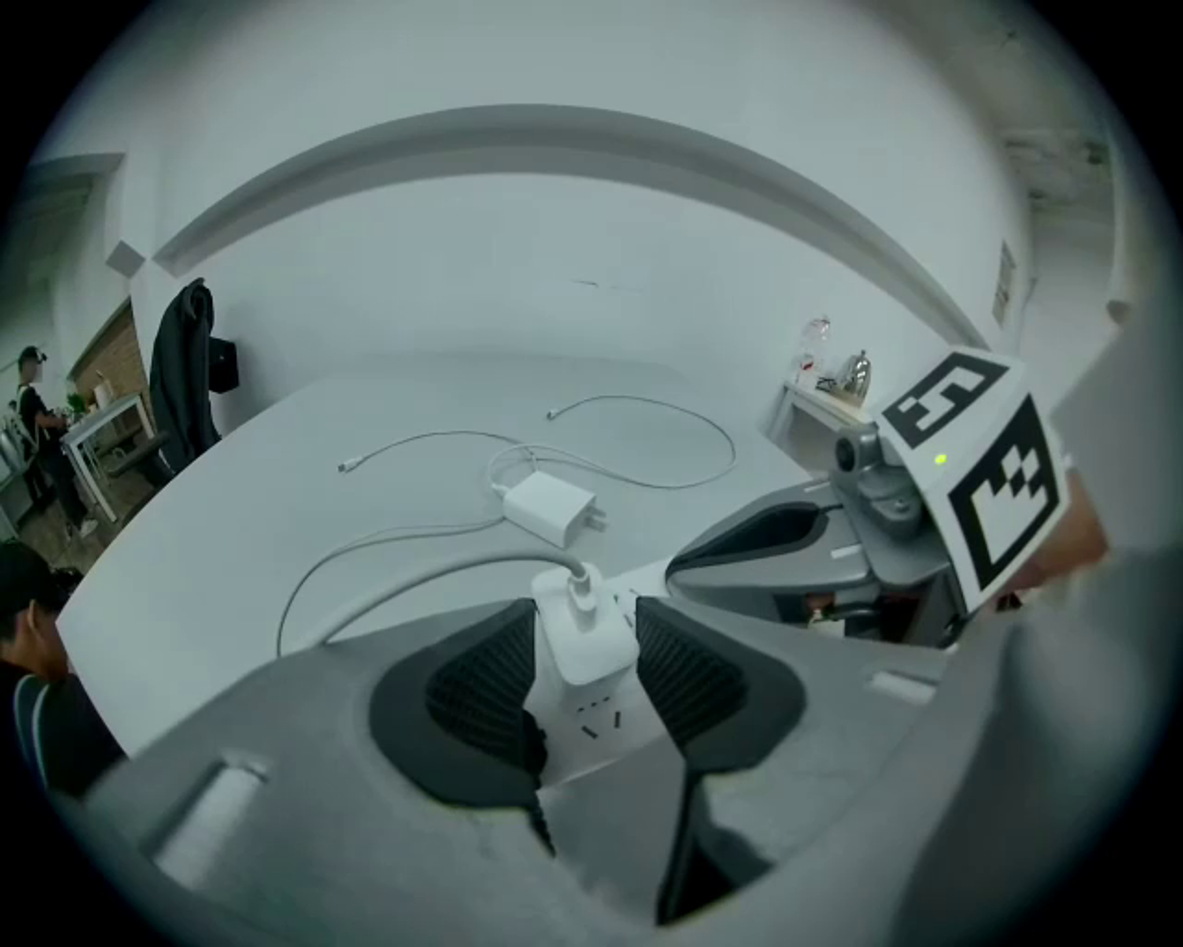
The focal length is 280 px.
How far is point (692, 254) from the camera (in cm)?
77.5
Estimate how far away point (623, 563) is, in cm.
21.9
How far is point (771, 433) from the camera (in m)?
1.106
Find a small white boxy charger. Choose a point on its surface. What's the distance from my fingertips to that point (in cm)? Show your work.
Where the fingertips would meet: pixel (608, 596), depth ~ 11.0 cm
Small white boxy charger: pixel (544, 504), depth ~ 22.6 cm
Forward = object depth - fingertip depth = 22.6 - 11.0 = 11.6 cm
Right of the fingertips ~ -4.5 cm
Down from the fingertips ~ -2.4 cm
Total distance = sqrt(forward**2 + right**2 + down**2) = sqrt(11.6**2 + (-4.5)**2 + (-2.4)**2) = 12.7 cm
